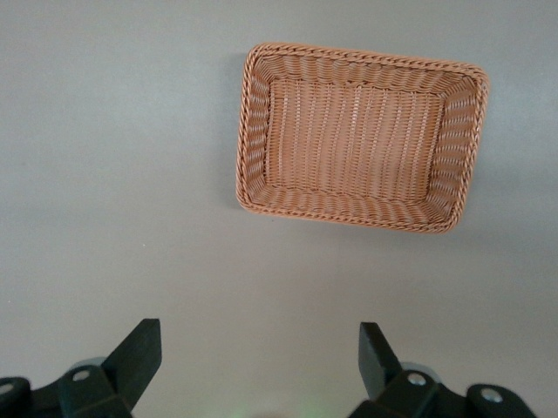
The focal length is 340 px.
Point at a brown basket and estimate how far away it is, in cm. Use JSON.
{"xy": [355, 137], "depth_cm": 54.7}
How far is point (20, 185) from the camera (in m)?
0.587
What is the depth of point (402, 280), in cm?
60.1
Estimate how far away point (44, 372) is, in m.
0.672
